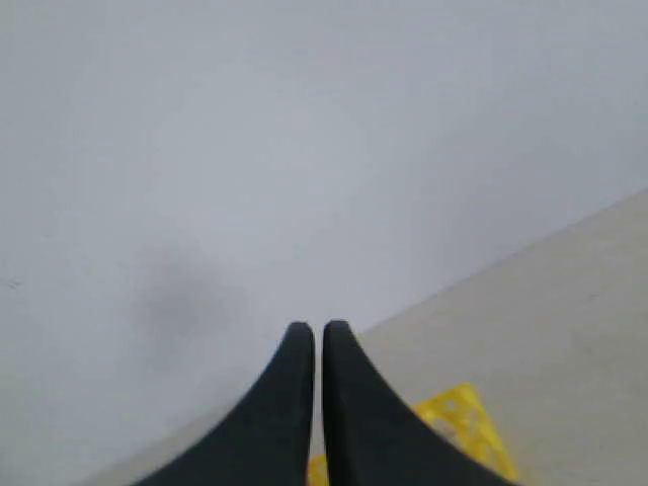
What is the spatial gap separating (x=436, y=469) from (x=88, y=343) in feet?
2.606

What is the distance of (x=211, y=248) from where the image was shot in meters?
0.698

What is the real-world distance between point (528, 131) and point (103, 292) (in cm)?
61.9

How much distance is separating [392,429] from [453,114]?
1.957 ft

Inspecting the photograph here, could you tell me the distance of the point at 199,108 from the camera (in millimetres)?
632

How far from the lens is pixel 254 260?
27.64 inches

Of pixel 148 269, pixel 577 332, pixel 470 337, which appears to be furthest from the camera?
pixel 148 269

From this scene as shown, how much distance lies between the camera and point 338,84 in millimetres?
618

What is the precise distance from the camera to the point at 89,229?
0.694 meters

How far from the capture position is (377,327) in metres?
0.729

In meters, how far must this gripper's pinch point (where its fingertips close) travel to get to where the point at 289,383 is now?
0.032

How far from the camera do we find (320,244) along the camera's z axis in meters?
0.690

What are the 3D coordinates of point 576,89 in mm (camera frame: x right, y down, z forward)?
(308, -162, 611)

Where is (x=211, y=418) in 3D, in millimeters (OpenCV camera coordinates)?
(-172, 303, 778)

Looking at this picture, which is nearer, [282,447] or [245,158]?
[282,447]

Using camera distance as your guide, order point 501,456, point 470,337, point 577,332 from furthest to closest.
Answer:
1. point 470,337
2. point 577,332
3. point 501,456

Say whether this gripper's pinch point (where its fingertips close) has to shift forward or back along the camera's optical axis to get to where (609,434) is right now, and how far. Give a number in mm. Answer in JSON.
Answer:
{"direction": "forward", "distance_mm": 262}

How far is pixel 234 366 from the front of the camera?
756 mm

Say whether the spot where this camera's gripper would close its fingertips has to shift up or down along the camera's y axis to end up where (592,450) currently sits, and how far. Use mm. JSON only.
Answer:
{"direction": "down", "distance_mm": 139}

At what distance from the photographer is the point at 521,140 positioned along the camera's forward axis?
24.96 inches

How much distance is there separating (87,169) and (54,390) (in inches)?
14.45

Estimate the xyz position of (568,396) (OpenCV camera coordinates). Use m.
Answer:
(0.213, 0.151, 0.437)

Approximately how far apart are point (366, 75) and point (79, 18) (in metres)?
0.348

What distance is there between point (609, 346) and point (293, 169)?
403 millimetres

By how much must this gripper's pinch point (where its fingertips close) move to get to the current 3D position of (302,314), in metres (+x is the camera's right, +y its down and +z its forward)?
(-0.029, 0.101, 0.605)

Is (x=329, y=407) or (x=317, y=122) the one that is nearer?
(x=329, y=407)

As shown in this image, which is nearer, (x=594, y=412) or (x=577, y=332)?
(x=594, y=412)
